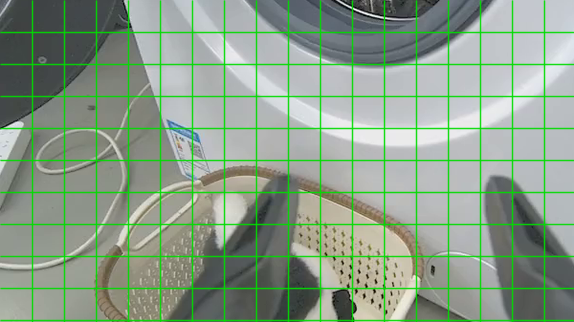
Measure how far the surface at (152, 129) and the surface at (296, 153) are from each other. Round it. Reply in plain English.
Measured point to point, the surface at (152, 129) and the surface at (296, 153) are 0.50 metres apart.
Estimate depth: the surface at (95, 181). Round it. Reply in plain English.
The surface at (95, 181) sits 0.87 metres from the camera.
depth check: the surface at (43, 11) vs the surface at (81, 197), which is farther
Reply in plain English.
Between the surface at (43, 11) and the surface at (81, 197), the object deeper in the scene is the surface at (81, 197).
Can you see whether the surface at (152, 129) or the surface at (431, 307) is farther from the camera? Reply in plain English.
Looking at the surface at (152, 129) and the surface at (431, 307), the one further back is the surface at (152, 129).
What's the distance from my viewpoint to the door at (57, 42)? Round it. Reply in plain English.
From where the picture was taken, the door at (57, 42) is about 0.51 metres away.
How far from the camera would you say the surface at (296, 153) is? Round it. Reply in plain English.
The distance from the camera to the surface at (296, 153) comes out to 0.55 metres.
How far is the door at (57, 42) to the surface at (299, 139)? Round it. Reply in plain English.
The estimated distance from the surface at (299, 139) to the door at (57, 42) is 0.26 metres.
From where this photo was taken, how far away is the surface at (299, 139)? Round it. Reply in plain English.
The z-distance from the camera to the surface at (299, 139) is 0.53 metres.
